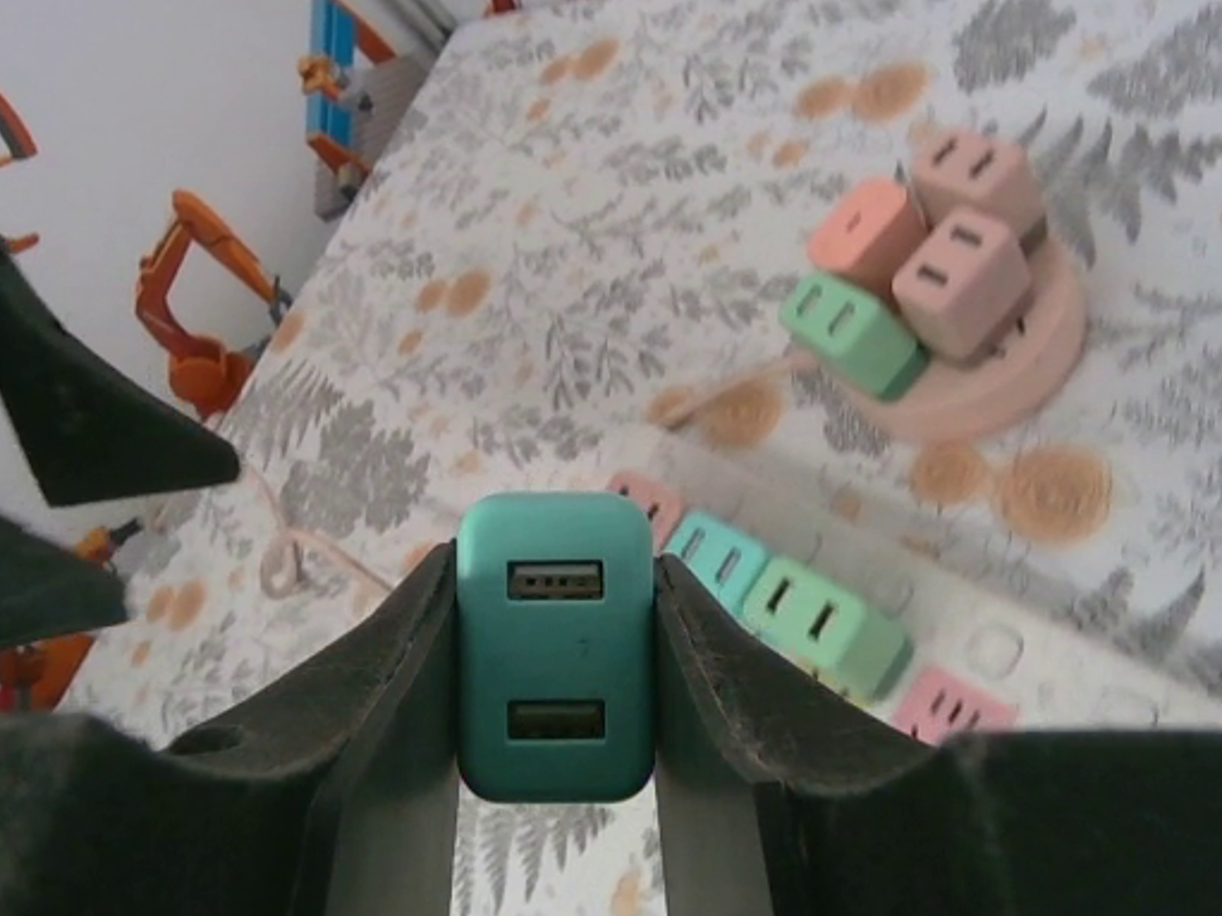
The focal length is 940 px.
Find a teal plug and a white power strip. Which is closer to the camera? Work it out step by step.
Teal plug: pixel (553, 568), depth ~ 12.3 cm
White power strip: pixel (1070, 680), depth ~ 28.7 cm
Depths: 12.3 < 28.7
Closer to the camera: teal plug
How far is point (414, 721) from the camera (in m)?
0.080
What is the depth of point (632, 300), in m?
0.541
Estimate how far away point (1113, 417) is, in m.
0.346
